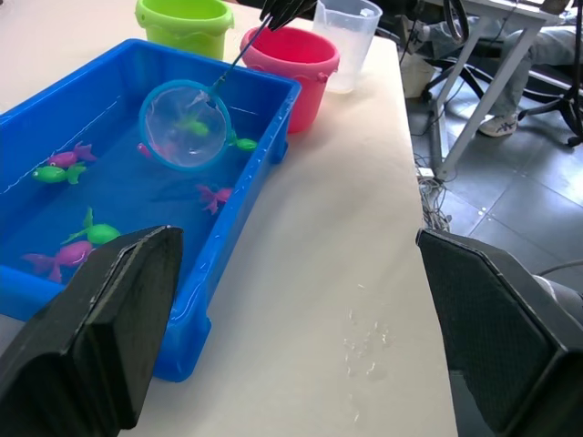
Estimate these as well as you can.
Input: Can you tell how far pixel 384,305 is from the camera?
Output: 25.6 cm
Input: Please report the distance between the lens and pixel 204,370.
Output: 20.0 cm
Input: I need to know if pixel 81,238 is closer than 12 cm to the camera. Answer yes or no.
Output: No
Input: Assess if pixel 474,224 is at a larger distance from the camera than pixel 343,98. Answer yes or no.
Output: Yes
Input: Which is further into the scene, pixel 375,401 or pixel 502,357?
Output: Pixel 375,401
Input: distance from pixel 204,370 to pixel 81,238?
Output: 12.5 cm
